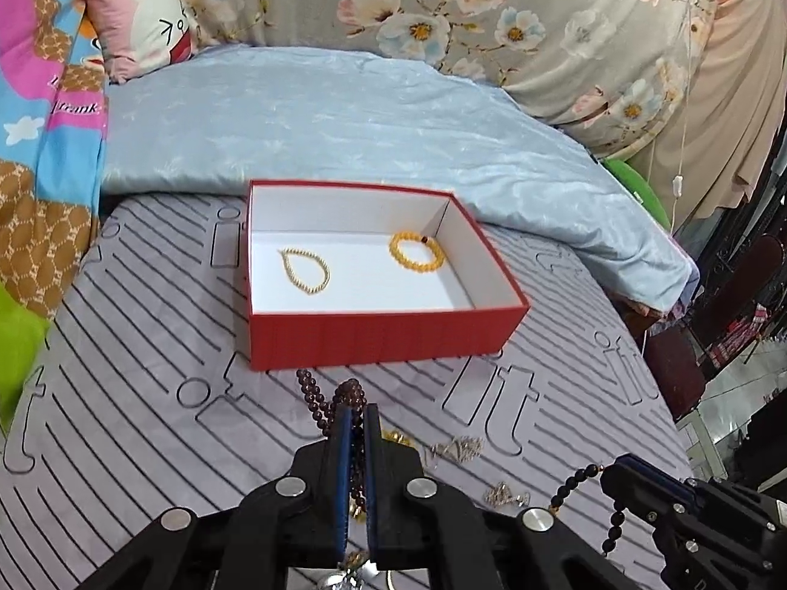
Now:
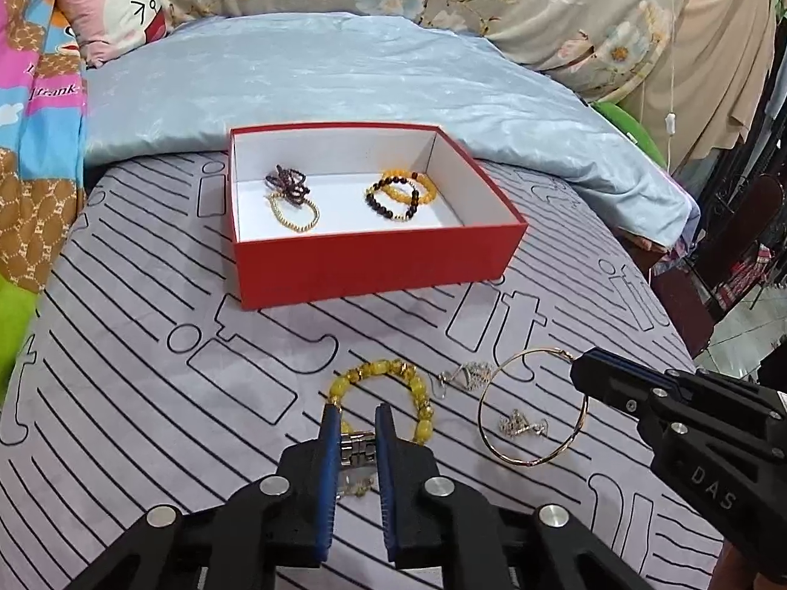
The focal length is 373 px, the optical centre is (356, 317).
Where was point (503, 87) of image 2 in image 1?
[517, 144]
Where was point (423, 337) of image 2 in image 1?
[421, 409]
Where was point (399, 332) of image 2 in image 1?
[398, 404]
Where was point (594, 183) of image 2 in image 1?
[598, 250]
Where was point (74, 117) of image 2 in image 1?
[93, 141]
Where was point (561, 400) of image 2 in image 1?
[545, 474]
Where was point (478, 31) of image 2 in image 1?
[496, 81]
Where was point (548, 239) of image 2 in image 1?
[548, 311]
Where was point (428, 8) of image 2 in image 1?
[449, 55]
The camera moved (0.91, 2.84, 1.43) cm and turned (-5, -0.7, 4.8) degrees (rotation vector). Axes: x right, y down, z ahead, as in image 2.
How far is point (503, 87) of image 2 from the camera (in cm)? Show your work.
In image 1: (517, 144)
Lens distortion: too large to triangulate
Depth ≈ 69.9 cm
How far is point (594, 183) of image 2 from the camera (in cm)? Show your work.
In image 1: (598, 250)
Lens distortion: too large to triangulate
Depth ≈ 51.0 cm
